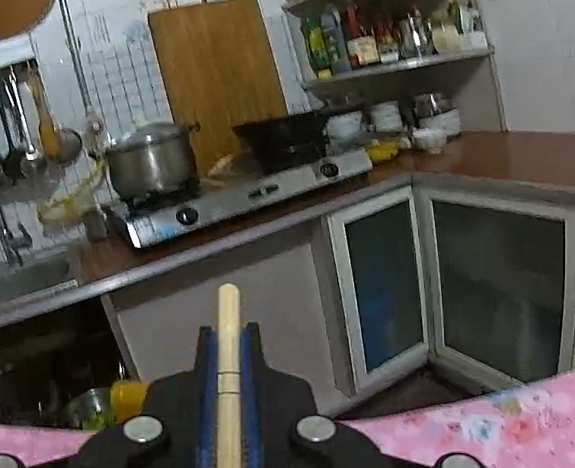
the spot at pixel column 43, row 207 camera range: 1.35 meters.
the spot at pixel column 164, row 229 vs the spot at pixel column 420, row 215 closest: The spot at pixel column 164, row 229.
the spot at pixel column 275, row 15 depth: 1.68 meters.
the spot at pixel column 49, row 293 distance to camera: 0.95 meters.
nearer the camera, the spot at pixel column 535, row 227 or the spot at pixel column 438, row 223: The spot at pixel column 535, row 227.
